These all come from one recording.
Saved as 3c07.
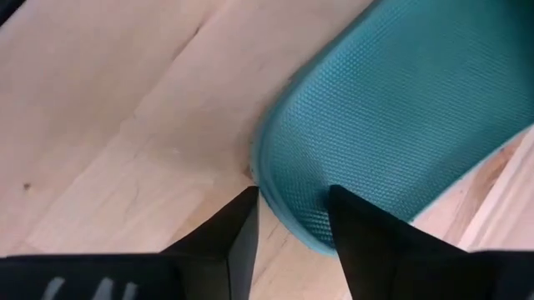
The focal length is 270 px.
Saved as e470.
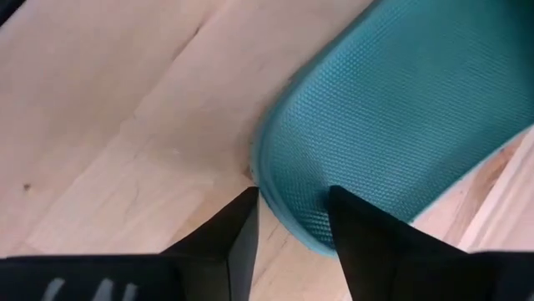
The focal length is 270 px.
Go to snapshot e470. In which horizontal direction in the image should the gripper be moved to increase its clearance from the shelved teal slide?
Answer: Left
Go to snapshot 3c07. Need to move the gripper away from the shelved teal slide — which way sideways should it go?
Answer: Left
